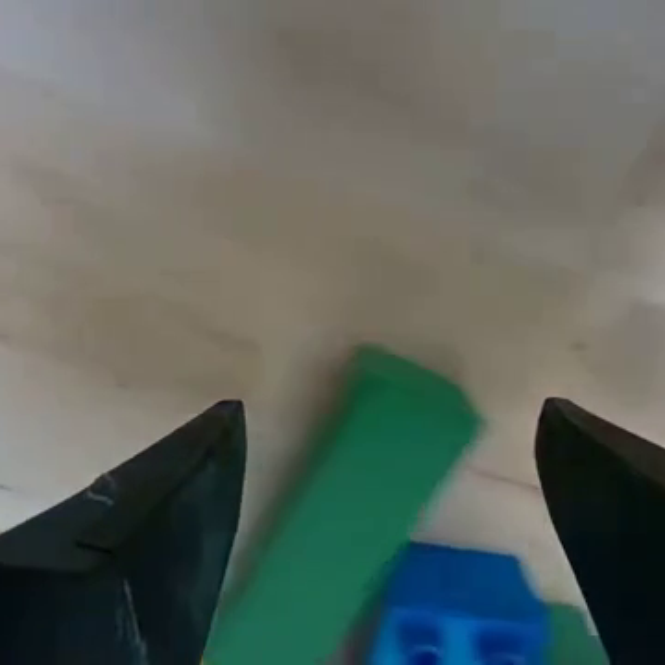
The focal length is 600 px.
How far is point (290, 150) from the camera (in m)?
0.099
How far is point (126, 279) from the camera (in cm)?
10.7
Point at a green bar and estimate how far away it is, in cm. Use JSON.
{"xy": [361, 490], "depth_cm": 11.5}
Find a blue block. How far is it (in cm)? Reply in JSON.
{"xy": [457, 606], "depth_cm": 12.0}
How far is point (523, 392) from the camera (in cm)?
11.8
